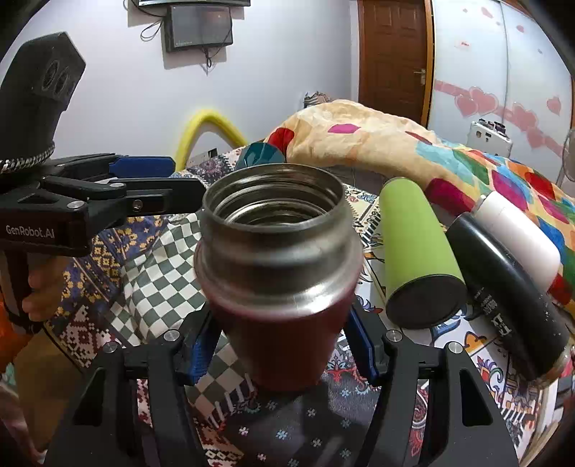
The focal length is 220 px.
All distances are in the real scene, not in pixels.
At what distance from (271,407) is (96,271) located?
0.24m

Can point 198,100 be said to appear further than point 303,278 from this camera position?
Yes

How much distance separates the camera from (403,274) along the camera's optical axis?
0.13m

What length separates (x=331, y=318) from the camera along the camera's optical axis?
6.3cm

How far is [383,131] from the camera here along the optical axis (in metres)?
0.51

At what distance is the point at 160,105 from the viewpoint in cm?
87.7

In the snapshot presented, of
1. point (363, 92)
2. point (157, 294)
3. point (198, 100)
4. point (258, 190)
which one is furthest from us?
point (363, 92)

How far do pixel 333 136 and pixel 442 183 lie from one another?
12.20 inches

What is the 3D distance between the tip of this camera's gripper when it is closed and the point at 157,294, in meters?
0.13

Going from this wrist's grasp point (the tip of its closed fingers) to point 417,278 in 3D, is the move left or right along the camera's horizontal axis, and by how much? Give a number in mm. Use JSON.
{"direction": "right", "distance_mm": 84}

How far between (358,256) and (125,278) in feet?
0.78

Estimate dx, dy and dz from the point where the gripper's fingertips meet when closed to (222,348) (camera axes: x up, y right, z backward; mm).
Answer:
(-45, -44, -16)

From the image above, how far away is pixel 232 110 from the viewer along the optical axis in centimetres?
122.4

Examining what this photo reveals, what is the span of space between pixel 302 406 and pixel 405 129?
0.90 m

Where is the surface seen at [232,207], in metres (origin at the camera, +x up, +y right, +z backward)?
(0.011, -0.018, -0.081)

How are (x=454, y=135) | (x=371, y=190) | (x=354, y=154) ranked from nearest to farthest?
(x=354, y=154) < (x=371, y=190) < (x=454, y=135)

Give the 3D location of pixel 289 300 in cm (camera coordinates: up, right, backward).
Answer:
(-1.6, 0.2, -5.7)

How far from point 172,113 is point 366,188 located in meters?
1.05

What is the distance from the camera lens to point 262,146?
11.41 inches

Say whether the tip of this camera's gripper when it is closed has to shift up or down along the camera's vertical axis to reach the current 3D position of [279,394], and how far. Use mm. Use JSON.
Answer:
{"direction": "down", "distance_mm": 65}

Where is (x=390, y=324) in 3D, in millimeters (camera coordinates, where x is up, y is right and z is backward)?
(-69, 88, -154)

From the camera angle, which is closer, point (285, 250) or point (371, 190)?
point (285, 250)

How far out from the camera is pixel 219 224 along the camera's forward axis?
0.06 metres

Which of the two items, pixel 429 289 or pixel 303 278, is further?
pixel 429 289

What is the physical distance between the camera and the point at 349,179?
57.1cm

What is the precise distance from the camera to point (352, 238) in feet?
0.21

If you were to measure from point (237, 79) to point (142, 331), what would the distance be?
4.800 feet
